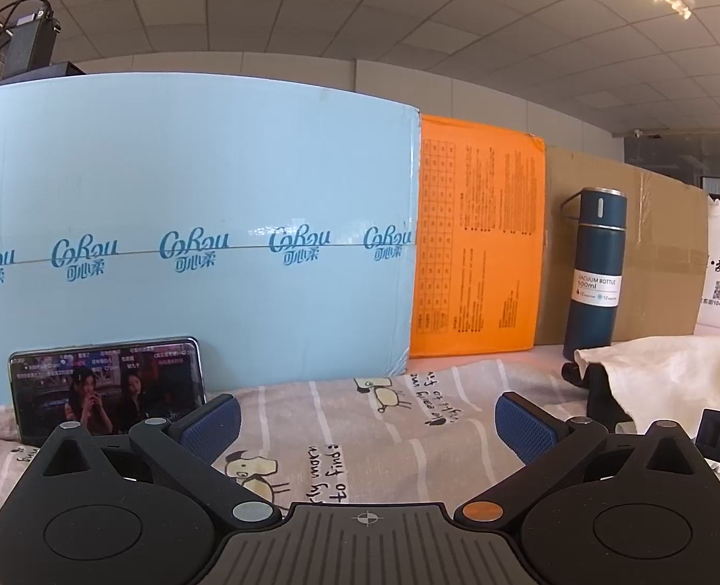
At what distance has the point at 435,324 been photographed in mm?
456

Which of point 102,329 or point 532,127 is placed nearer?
point 102,329

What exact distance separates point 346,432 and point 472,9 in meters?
3.296

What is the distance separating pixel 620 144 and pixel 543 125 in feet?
5.640

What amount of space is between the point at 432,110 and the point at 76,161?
4404 mm

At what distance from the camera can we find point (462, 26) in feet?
8.970

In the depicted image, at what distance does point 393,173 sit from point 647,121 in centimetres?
566.9

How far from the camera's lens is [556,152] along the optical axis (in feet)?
1.504

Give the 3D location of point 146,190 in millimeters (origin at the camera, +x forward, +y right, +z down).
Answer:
(249, -155, -75)

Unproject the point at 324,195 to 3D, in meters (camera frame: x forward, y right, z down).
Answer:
(0.322, -0.030, -0.081)

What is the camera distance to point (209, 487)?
0.066 m

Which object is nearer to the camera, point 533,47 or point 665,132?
point 533,47

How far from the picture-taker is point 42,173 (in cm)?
20.4

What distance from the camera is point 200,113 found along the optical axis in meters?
0.258

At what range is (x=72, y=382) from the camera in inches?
8.85

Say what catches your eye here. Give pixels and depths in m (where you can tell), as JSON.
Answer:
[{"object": "printed sheet", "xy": [342, 439]}, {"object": "phone", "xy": [108, 392], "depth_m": 0.237}, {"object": "light blue box", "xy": [184, 234], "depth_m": 0.269}]

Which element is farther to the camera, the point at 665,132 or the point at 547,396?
the point at 665,132

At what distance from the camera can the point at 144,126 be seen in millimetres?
238
